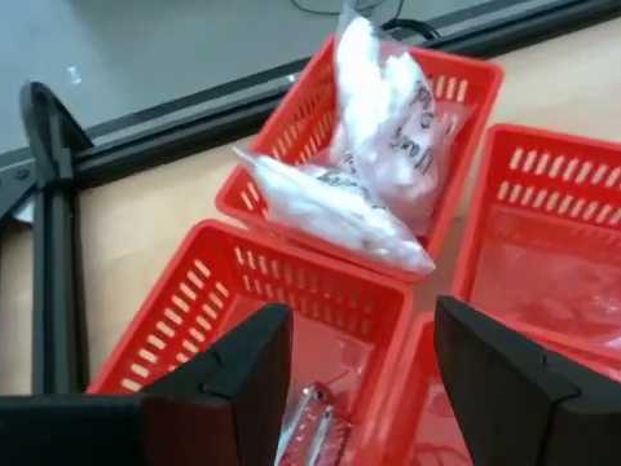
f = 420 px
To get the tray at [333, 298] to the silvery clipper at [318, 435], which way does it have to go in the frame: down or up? down
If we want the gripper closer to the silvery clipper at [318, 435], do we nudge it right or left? left
